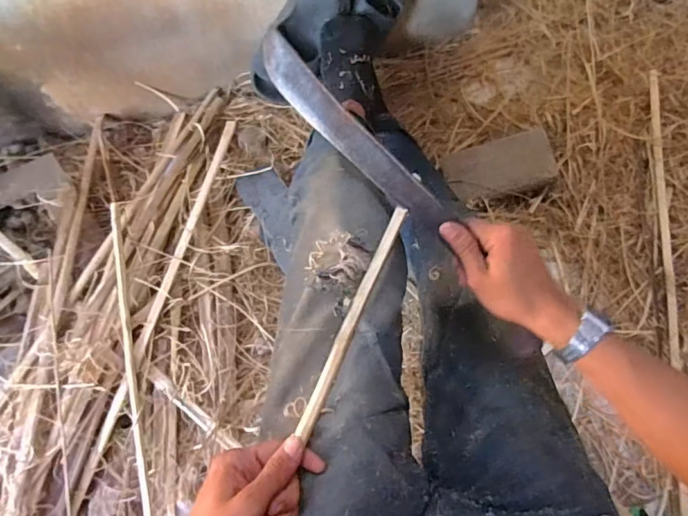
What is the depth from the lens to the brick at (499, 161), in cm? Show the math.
Opposite edges: (448, 184), (553, 152)
Real size parallel to the image plane ≈ 20.8 cm
Size in pixels = sqrt((553 - 448)^2 + (184 - 152)^2) = 110 px
Focal length ≈ 490 px
Depth = focal length * real size / size in pixels = 490 * 20.8 / 110 = 92.7 cm
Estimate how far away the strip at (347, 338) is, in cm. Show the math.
Opposite edges: (402, 209), (300, 440)
Real size parallel to the image plane ≈ 23.8 cm
Size in pixels = sqrt((402 - 300)^2 + (440 - 209)^2) = 253 px
Depth = focal length * real size / size in pixels = 490 * 23.8 / 253 = 46.1 cm
